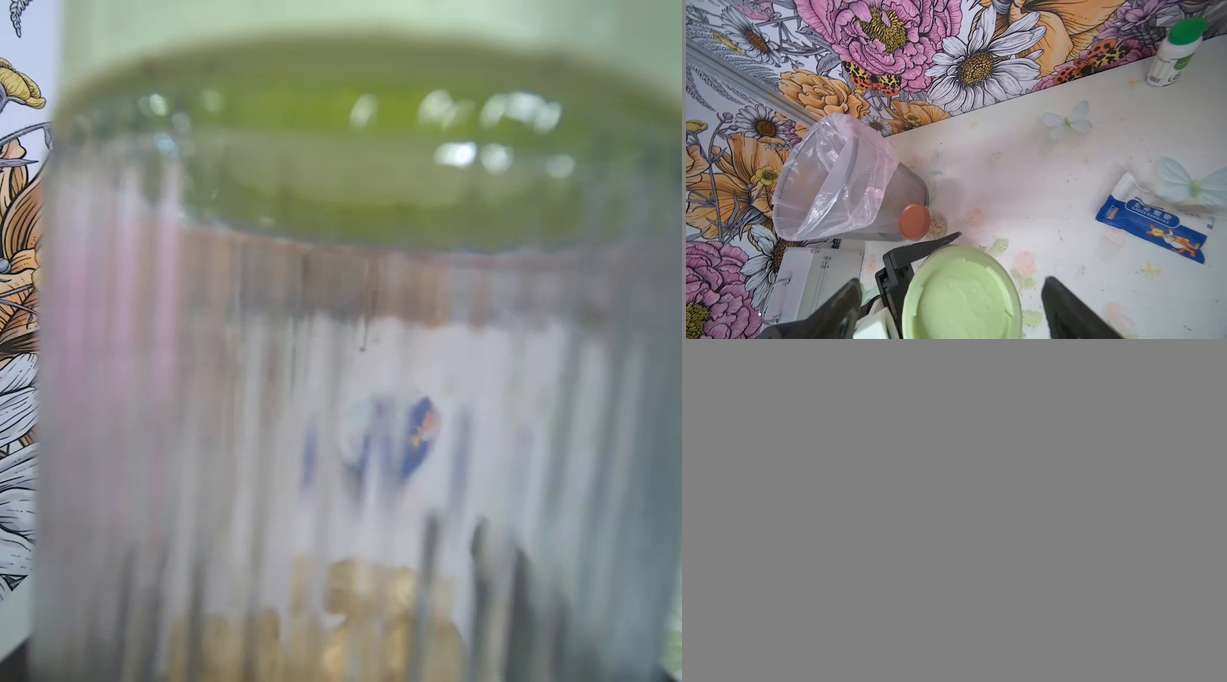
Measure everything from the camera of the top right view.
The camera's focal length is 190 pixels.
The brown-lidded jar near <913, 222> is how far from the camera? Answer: 44.5cm
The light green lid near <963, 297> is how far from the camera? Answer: 13.0cm
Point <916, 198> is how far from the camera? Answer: 52.6cm
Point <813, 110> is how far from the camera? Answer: 68.9cm
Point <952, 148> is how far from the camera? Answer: 60.7cm
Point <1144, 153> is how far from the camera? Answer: 37.7cm
